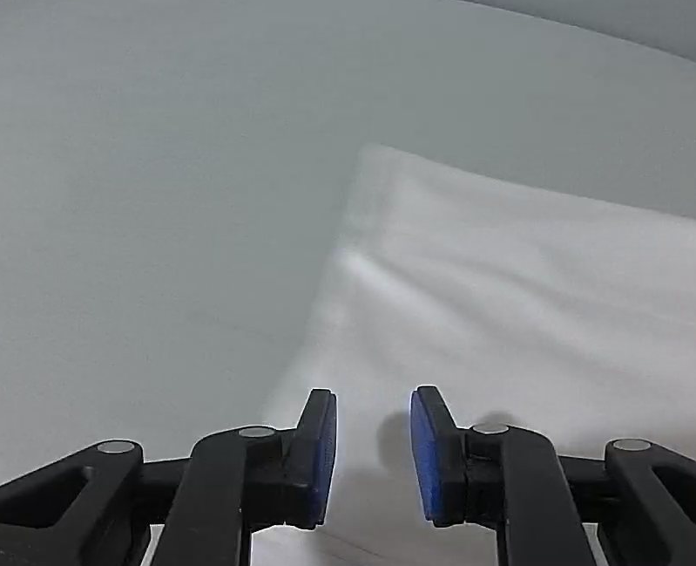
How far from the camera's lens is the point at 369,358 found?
24.6cm

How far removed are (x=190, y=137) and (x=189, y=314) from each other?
0.427ft

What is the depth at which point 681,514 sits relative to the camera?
71mm

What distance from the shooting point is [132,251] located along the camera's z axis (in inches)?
11.37

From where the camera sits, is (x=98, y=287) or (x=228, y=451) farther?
(x=98, y=287)

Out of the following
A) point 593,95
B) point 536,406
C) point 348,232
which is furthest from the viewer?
point 593,95

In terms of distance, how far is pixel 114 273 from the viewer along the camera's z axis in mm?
279

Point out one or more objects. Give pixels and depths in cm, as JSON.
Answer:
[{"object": "grey sofa seat", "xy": [69, 201], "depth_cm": 30.9}, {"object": "white garment", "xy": [635, 331], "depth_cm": 27.8}]

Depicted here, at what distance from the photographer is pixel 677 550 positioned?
0.209 ft

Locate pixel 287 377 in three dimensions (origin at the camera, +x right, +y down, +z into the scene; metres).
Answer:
(-0.023, 0.036, 0.246)

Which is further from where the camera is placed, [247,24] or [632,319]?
[247,24]

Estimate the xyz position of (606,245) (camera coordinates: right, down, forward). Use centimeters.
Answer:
(13.6, -1.9, 32.1)

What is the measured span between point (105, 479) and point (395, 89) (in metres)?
0.36

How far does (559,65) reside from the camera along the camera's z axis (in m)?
0.46

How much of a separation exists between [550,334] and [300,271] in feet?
0.37

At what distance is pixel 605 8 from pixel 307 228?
409mm

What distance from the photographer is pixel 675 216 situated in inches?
13.61

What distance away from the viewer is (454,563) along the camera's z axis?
0.625 ft
